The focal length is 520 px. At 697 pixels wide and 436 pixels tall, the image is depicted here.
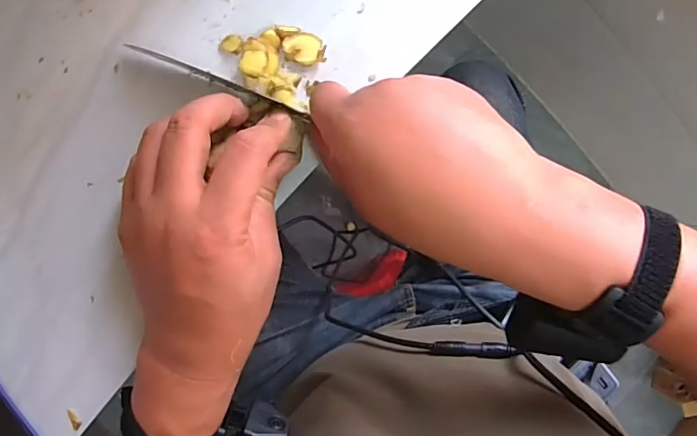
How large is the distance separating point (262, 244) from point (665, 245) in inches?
8.08

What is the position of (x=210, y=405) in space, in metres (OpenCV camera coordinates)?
(-0.079, 0.106, 0.274)

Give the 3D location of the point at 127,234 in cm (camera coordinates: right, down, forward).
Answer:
(-11.9, 0.9, 26.1)

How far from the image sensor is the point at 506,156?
8.99 inches

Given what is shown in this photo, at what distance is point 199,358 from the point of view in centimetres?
26.3

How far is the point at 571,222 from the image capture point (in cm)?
21.4

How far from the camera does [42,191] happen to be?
0.983ft

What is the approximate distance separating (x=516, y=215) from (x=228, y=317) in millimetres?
147

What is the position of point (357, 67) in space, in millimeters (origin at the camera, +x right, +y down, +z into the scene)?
(5, -95, 317)

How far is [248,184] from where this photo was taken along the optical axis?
243 mm

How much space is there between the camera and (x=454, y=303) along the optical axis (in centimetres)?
54.6

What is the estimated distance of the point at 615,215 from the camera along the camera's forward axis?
0.215 metres

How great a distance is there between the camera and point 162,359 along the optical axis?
26.9 cm

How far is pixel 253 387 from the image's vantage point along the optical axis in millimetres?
506
